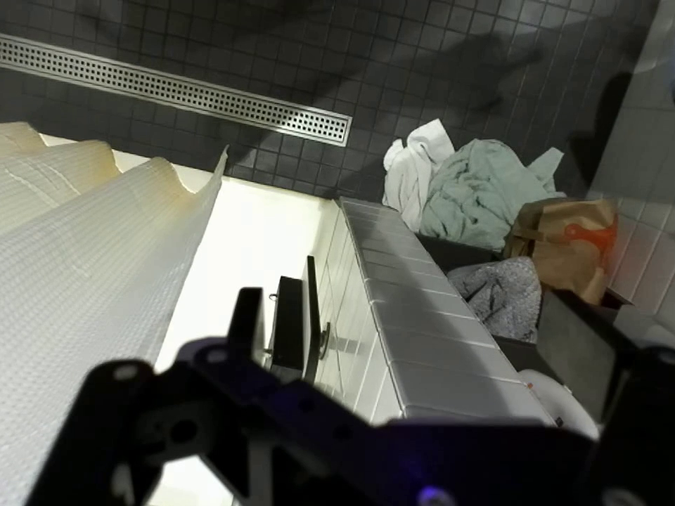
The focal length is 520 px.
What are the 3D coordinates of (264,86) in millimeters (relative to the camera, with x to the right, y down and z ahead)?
(-173, -391, 1203)

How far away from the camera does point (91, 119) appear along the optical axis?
1.20 metres

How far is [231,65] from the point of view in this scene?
3.885ft

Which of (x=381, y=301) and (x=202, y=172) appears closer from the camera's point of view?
(x=381, y=301)

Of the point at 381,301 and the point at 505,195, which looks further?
the point at 505,195

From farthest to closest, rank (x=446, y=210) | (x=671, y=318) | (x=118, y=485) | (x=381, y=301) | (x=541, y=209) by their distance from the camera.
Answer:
(x=446, y=210) → (x=541, y=209) → (x=671, y=318) → (x=381, y=301) → (x=118, y=485)

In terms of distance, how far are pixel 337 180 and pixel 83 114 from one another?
2.071 feet

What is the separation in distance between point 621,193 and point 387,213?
51.9 centimetres

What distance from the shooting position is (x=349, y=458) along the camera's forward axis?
79 mm

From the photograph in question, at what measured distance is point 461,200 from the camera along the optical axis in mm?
1227

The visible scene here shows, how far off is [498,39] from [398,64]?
0.23 m

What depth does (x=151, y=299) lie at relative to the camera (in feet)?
1.79

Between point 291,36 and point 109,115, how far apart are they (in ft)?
1.54

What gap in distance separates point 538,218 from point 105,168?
0.97m

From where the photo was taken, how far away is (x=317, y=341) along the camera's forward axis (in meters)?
0.62

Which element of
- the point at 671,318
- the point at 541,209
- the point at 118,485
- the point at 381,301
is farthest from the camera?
the point at 541,209

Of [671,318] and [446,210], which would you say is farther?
[446,210]

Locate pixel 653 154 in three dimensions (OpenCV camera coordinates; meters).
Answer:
(0.663, -0.208, 1.123)

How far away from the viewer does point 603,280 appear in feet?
3.46

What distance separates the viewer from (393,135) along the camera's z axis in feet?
4.12

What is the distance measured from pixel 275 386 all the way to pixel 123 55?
1.27 meters

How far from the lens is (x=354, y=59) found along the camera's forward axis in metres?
1.20

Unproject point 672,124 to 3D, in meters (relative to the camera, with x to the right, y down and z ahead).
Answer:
(0.681, -0.263, 1.090)
